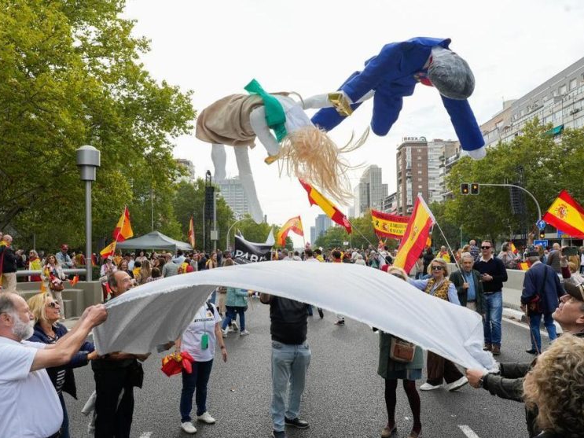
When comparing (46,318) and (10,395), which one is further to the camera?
(46,318)

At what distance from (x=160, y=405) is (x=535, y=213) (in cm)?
5076

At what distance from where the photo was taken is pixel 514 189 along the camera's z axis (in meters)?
33.1

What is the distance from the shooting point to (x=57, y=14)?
18404mm

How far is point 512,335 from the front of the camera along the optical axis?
10.5 meters

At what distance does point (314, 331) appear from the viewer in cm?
1174

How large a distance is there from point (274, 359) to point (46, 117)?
47.0 feet

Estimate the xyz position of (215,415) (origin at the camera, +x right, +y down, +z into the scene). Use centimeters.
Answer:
(-84, 218, 583)

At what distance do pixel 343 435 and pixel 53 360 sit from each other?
3173mm

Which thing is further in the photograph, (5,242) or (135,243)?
(135,243)

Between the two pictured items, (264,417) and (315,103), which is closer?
(315,103)

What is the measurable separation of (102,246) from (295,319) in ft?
143

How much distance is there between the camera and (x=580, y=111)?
6240 cm

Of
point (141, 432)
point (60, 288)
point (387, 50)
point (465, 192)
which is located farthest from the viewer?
point (465, 192)

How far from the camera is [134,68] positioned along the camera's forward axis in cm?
2186

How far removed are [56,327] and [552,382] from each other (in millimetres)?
3943

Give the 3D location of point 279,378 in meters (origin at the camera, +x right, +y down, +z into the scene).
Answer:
(-0.12, 1.55, 5.08)

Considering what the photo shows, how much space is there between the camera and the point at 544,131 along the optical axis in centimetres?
4938

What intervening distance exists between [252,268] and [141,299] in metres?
1.11

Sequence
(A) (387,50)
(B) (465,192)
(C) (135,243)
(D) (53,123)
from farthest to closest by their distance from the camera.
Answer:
(C) (135,243)
(B) (465,192)
(D) (53,123)
(A) (387,50)

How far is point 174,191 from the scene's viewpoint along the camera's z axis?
23.6m

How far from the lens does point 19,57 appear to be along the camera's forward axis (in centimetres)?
1558

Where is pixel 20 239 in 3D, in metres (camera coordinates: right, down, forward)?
(-25.31, 1.91, 50.14)
